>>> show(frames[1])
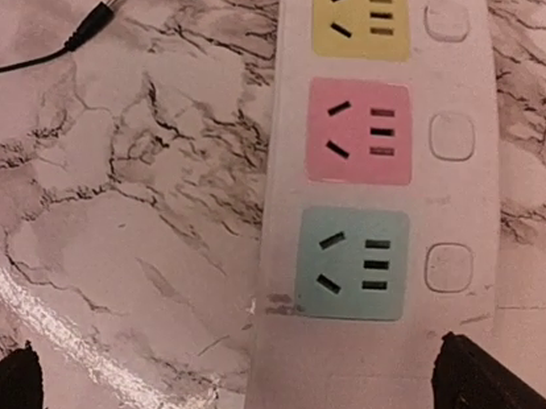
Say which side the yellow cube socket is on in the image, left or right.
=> Right
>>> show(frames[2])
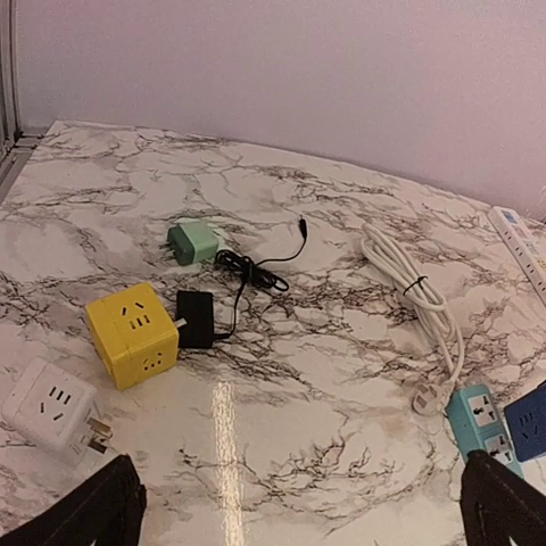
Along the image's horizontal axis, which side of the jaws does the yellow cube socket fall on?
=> Left
